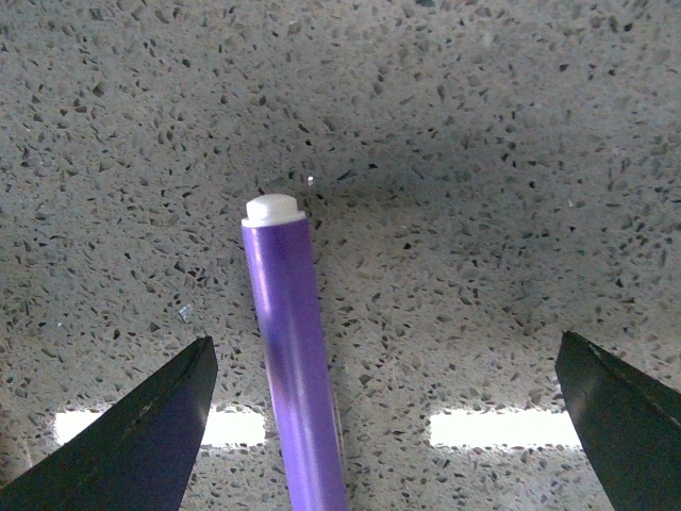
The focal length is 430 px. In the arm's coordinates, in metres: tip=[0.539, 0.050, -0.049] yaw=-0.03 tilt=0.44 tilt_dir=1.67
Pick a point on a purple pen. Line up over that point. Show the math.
Purple pen: at (275, 229)
Going straight down, the gripper lands at: (375, 338)
Gap right in the image ~ -0.024 m
Gap up in the image ~ 0.028 m
Image right, in the arm's axes = (cos(yaw), sin(yaw)) = (cos(-0.03), sin(-0.03)) = (1.000, -0.030)
Image up, in the arm's axes = (-sin(yaw), cos(yaw)) = (0.030, 1.000)
Move = gap right * image right + gap up * image up = -0.024 * (1.000, -0.030) + 0.028 * (0.030, 1.000) = (-0.023, 0.029) m
Goal = tip + move = (0.539, 0.050) + (-0.023, 0.029) = (0.516, 0.079) m
Length of the move = sqrt((-0.023)**2 + 0.029**2) = 0.037 m
Lined up before moving (within 0.02 m)? 0.037 >= 0.02, so no
